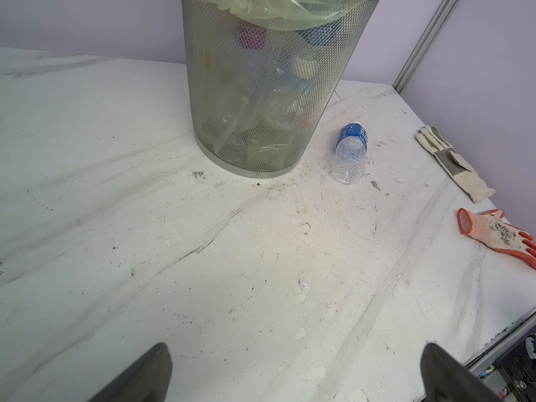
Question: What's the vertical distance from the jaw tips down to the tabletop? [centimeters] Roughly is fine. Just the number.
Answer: 23

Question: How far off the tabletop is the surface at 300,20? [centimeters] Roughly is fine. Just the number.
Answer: 24

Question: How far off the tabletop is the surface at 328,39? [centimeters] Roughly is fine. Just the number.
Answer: 23

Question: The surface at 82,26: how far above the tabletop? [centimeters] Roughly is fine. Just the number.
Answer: 4

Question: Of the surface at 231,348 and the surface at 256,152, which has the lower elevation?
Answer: surface at 231,348

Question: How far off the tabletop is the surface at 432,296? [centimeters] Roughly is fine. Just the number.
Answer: 0

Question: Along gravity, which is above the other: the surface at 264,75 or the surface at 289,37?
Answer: surface at 289,37

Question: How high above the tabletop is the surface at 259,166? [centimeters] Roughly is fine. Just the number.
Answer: 3

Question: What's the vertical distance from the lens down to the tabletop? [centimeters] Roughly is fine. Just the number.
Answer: 33

